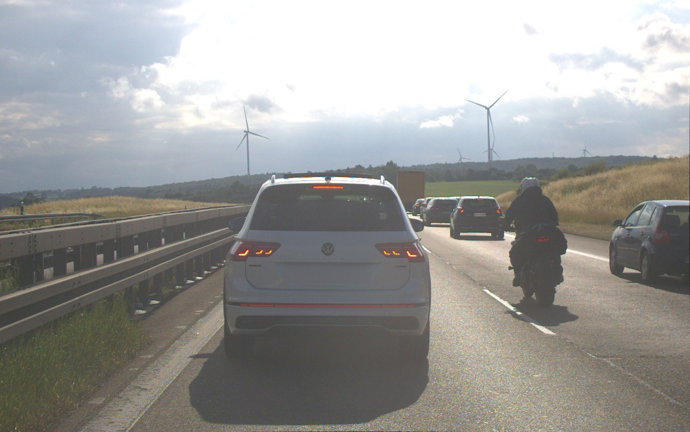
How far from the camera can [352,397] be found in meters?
9.35

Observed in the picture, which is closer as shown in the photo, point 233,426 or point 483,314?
point 233,426

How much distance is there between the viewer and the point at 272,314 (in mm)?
10314

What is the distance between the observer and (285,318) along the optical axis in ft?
32.9

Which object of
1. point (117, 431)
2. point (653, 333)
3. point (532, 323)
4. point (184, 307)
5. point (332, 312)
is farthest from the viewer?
point (184, 307)

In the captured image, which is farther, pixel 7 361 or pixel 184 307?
pixel 184 307

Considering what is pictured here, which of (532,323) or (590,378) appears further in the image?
(532,323)

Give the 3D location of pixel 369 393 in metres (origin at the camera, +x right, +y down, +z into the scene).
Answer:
(0.21, 1.38, 9.41)

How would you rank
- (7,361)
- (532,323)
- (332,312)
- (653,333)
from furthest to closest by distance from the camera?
(532,323) → (653,333) → (332,312) → (7,361)

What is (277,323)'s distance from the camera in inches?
396

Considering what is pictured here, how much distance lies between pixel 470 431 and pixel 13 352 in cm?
336

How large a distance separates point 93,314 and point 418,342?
318 cm

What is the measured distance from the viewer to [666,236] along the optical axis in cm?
2054

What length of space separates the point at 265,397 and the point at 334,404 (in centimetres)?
56

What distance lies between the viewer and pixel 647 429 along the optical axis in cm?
800

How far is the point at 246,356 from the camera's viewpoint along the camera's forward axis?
10537 mm

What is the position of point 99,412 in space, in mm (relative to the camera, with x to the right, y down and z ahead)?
(-1678, 1372, 8488)

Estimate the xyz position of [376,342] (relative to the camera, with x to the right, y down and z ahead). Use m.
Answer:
(0.27, 1.06, 10.08)

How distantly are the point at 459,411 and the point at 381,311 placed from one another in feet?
5.39

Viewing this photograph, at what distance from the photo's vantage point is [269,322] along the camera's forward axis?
1008cm

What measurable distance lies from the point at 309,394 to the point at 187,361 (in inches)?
72.7

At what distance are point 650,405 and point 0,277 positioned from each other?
16.7 ft

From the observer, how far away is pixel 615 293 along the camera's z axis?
1908 cm
